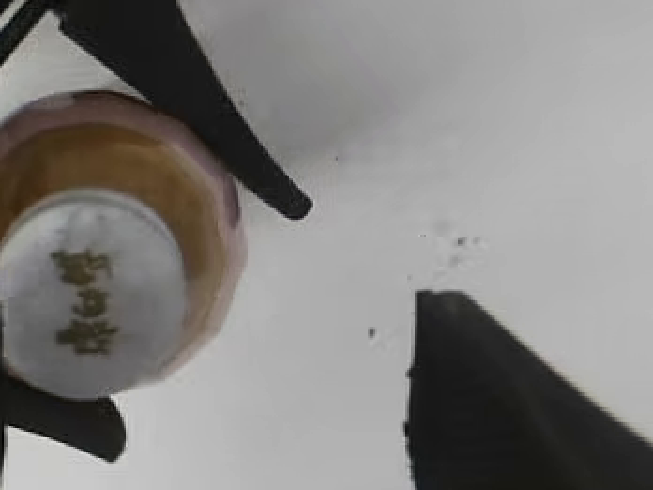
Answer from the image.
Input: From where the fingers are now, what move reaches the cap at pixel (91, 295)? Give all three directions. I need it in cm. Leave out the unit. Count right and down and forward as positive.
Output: [-1.6, -0.7, +0.6]
